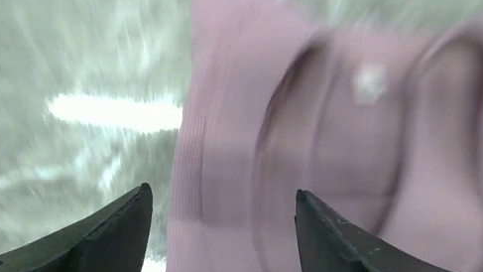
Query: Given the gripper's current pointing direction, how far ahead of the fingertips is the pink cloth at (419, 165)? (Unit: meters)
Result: About 0.040 m
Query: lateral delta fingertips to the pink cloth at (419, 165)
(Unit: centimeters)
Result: 9.8 cm right
